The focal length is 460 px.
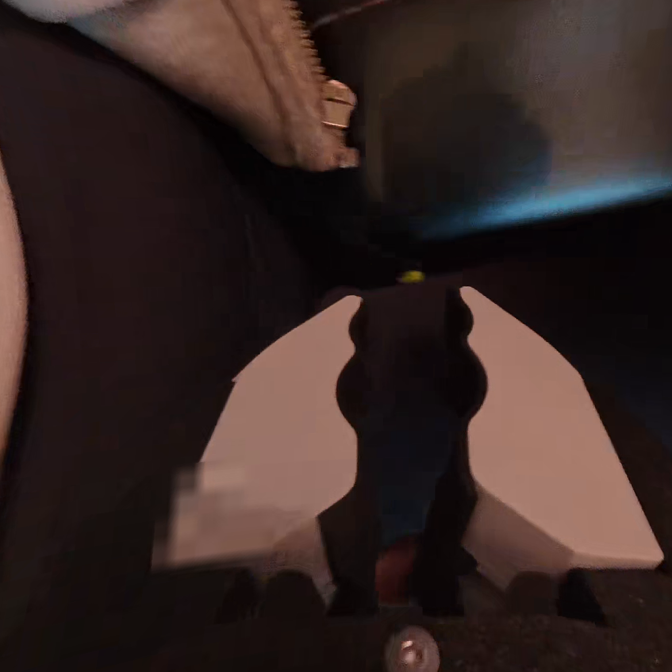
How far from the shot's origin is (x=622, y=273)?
0.472 ft

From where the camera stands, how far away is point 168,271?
0.515 ft

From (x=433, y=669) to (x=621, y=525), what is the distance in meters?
0.034

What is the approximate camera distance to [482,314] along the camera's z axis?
0.110 metres

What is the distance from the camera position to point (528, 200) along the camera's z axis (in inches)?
6.28

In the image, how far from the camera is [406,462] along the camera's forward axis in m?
0.161

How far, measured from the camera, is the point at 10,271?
131mm

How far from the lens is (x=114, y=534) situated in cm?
7.2

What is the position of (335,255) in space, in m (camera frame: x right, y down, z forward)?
(0.003, -0.035, 0.205)

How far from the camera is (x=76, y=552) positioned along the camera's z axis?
0.070 metres

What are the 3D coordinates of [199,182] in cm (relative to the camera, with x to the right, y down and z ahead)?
(-4.3, -5.2, 16.9)

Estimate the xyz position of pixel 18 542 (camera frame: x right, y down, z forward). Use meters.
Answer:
(-0.079, 0.054, 0.137)

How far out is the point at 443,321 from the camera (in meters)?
0.160
